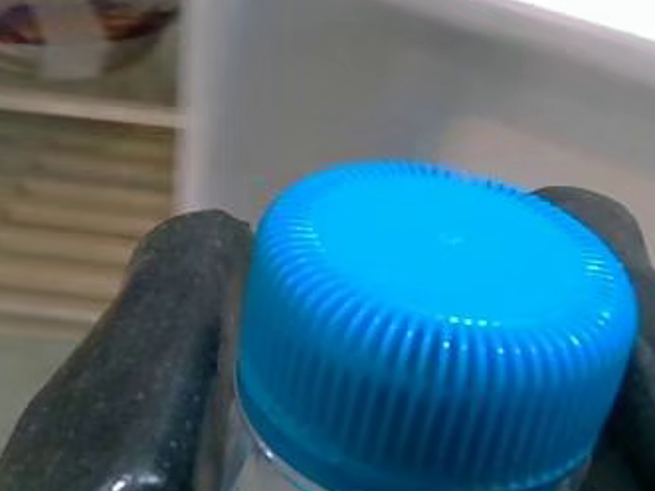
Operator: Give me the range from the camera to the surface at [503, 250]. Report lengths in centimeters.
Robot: 6.9
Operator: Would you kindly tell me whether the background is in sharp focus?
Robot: No, the background looks blurry.
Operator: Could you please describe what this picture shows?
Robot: A close-up of a clear bottle with a bright blue ribbed cap held between two dark gripper fingers, with a pale panel and blurry shelf-like shapes behind it.
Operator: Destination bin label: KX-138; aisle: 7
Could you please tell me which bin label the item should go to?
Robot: Bin KX-138
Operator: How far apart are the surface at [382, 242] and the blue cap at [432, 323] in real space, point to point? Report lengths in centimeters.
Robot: 1.1
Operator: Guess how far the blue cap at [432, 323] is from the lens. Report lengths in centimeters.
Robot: 6.0
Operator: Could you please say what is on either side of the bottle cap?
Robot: There is a dark gripper finger on each side of the cap.
